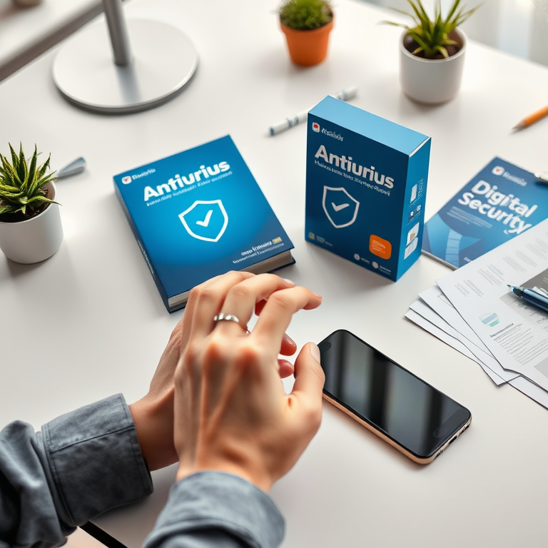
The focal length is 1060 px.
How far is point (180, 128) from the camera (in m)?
1.079
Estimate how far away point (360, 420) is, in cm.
83.3
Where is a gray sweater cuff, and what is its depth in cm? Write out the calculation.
Location: (95, 458)
Edge pixels: (93, 404), (98, 514)
Apparent size = sqrt((98 - 93)^2 + (514 - 404)^2) = 110 px
Physical size: about 8.2 cm
Distance from the camera = focal length * physical size / apparent size = 1060 * 8.2 / 110 = 79.0 cm
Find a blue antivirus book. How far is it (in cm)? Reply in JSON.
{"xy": [496, 212], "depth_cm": 99.0}
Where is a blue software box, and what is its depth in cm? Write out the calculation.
Location: (366, 188)
Edge pixels: (341, 101), (390, 278)
Apparent size = sqrt((390 - 341)^2 + (278 - 101)^2) = 184 px
Physical size: about 15.6 cm
Distance from the camera = focal length * physical size / apparent size = 1060 * 15.6 / 184 = 89.9 cm
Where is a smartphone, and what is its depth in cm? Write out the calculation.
Location: (389, 398)
Edge pixels: (320, 348), (451, 442)
Apparent size = sqrt((451 - 320)^2 + (442 - 348)^2) = 161 px
Physical size: about 12.8 cm
Distance from the camera = focal length * physical size / apparent size = 1060 * 12.8 / 161 = 84.3 cm
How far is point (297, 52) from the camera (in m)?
1.139
